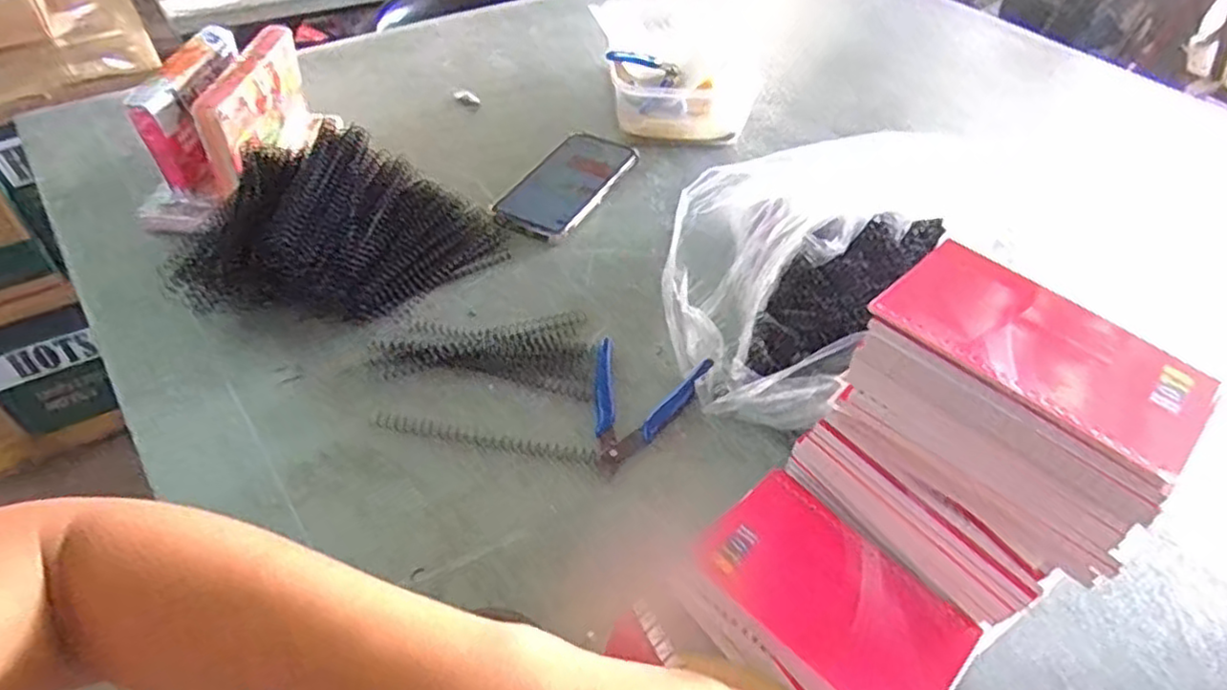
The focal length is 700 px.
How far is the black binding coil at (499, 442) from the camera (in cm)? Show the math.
Opposite edges: (373, 419), (598, 460)
True span parallel to the image plane ≈ 15.9 cm
Span in pixels = √((598 − 373)² + (460 − 419)²) = 229 px
Depth = focal length × true span ÷ span in pixels = 700 × 15.9 ÷ 229 = 48.6 cm
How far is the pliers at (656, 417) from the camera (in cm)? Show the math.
Opposite edges: (599, 466), (712, 365)
True span parallel to the image plane ≈ 10.9 cm
Span in pixels = √((712 − 599)² + (466 − 365)²) = 152 px
Depth = focal length × true span ÷ span in pixels = 700 × 10.9 ÷ 152 = 50.2 cm
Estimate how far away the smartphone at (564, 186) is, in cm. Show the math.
Opposite edges: (517, 230), (615, 141)
True span parallel to the image plane ≈ 13.1 cm
Span in pixels = √((615 − 517)² + (230 − 141)²) = 132 px
Depth = focal length × true span ÷ span in pixels = 700 × 13.1 ÷ 132 = 69.5 cm
